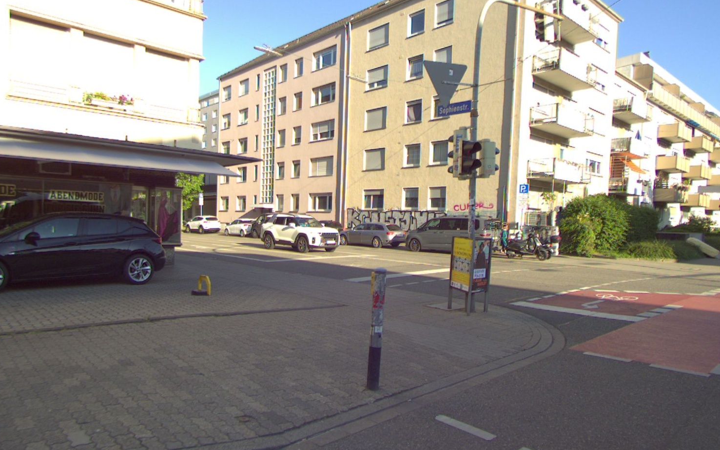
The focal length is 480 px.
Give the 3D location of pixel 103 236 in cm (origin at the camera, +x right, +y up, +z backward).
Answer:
(-516, -22, -928)

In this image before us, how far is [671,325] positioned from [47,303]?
9424mm

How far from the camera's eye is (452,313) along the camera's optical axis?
8.01 metres

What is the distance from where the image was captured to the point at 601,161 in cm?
3512

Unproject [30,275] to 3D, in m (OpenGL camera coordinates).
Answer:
(-6.09, -0.88, -8.38)

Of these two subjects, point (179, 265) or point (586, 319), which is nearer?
point (586, 319)

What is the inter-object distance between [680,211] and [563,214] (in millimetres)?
30901

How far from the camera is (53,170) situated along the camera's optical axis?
10669 mm

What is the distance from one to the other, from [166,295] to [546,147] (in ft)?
84.8

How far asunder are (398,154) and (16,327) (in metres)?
28.9

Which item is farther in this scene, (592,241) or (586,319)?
(592,241)

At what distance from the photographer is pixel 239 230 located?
39.4 m

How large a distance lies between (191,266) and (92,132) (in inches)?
166

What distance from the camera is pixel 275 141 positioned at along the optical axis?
4296cm

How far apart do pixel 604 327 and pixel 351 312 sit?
3684 mm

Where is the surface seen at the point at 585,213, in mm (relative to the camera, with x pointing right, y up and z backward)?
(10965, 497, -24989)

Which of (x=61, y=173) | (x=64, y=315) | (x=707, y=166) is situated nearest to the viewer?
(x=64, y=315)

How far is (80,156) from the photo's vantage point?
8.93 meters

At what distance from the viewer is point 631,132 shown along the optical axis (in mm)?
40288

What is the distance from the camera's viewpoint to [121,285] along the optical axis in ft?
30.1

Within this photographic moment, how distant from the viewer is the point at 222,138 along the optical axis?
49743mm

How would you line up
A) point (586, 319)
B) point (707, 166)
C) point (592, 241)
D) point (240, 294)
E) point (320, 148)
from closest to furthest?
point (586, 319) → point (240, 294) → point (592, 241) → point (320, 148) → point (707, 166)

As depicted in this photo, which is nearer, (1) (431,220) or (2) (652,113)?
(1) (431,220)
